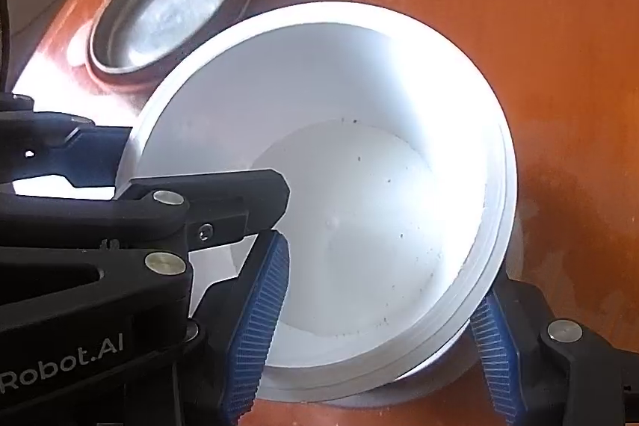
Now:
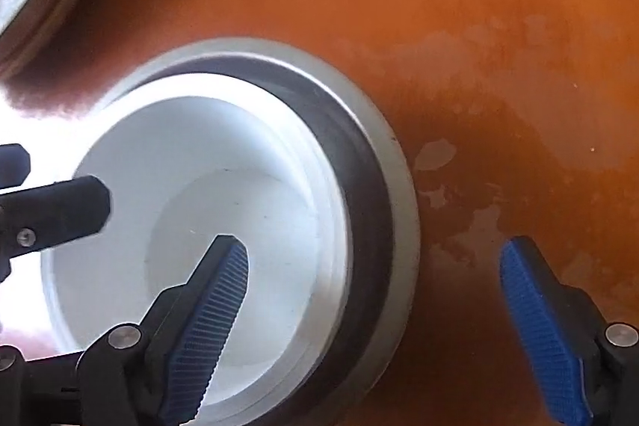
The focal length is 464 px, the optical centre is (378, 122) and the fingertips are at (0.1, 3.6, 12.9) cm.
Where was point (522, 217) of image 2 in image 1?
[578, 260]
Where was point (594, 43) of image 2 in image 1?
out of view
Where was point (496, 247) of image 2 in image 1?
[559, 279]
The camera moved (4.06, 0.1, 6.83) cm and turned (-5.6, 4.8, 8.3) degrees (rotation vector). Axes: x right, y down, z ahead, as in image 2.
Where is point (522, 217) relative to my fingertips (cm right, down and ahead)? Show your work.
In image 1: (578, 260)
Lens distortion: too large to triangulate
Estimated depth ~ 16.7 cm
Right of the camera ~ 5.5 cm
Down from the camera ~ 3.6 cm
From the fingertips = (right, down, depth) - fingertips = (5.5, 3.6, 16.7) - (0.1, 3.6, 12.9) = (5.4, 0.0, 3.8) cm
Between the fingers? no
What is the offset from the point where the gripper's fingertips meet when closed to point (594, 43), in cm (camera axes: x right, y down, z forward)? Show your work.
In image 1: out of view, so can't triangulate
Estimated depth ~ 19.0 cm
Right of the camera ~ 9.7 cm
Down from the camera ~ -3.6 cm
From the fingertips = (right, down, depth) - fingertips = (9.7, -3.6, 19.0) - (0.1, 3.6, 12.9) = (9.6, -7.2, 6.1) cm
Between the fingers? no
